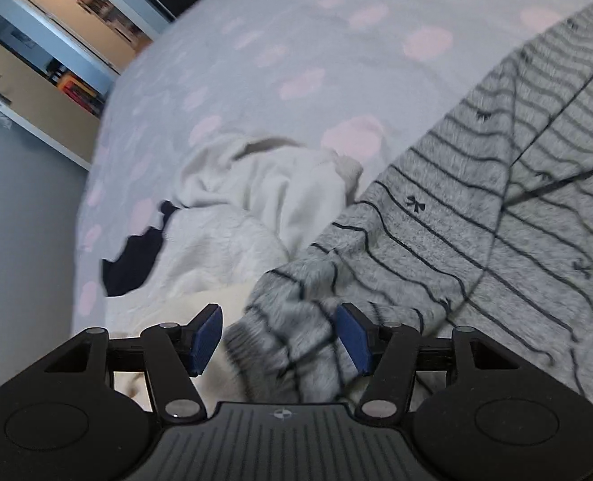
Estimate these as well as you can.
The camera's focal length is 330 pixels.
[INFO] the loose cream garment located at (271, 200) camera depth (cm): 30.1
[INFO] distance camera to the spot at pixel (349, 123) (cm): 35.1
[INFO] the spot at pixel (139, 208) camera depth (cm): 51.0
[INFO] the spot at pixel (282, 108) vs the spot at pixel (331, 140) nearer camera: spot at pixel (331, 140)
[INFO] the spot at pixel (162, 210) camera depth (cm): 41.0
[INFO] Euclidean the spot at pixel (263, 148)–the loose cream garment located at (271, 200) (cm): 10.3
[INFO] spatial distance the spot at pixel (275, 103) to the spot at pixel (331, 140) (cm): 13.7
